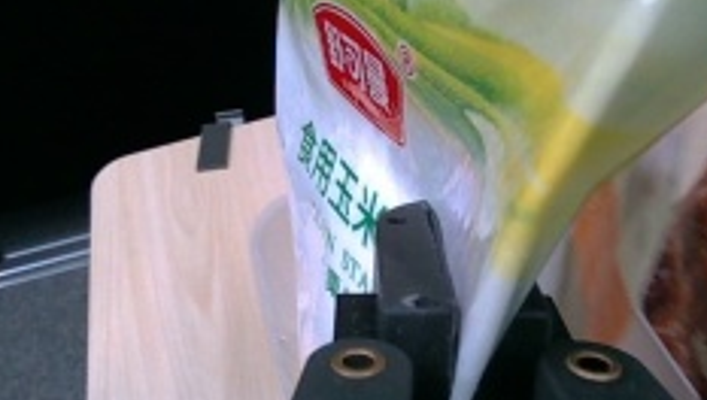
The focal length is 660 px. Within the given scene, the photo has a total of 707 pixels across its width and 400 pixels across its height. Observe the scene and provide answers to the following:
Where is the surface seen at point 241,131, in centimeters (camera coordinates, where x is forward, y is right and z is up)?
(47.1, -7.9, 4.8)

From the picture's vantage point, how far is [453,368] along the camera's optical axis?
0.079 metres

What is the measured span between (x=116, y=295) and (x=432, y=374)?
34.7 centimetres

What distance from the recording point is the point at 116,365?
359 mm

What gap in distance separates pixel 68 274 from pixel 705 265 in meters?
1.162

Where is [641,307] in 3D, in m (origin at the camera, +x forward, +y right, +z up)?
(0.332, 0.147, -0.055)

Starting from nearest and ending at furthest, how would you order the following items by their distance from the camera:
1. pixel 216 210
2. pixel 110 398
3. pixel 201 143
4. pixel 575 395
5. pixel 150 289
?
pixel 575 395, pixel 110 398, pixel 150 289, pixel 216 210, pixel 201 143

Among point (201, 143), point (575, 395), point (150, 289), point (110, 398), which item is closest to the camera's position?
point (575, 395)

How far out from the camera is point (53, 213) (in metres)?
1.122

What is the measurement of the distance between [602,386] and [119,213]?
1.332 ft

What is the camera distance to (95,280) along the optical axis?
39.8cm

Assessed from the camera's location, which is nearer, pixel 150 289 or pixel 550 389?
pixel 550 389

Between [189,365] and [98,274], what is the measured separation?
0.093 metres

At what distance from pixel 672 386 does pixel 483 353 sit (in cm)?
25.6

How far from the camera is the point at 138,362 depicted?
35.9 centimetres

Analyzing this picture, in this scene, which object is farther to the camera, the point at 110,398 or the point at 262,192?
the point at 262,192

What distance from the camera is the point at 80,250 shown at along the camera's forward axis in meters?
1.225

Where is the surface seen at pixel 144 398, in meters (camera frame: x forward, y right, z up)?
(0.344, -0.109, -0.104)

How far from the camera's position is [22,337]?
1138mm

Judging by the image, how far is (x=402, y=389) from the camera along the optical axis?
6.5 centimetres

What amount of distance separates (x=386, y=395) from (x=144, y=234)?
0.378 metres

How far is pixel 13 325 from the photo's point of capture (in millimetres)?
1156

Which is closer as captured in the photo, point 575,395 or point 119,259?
point 575,395
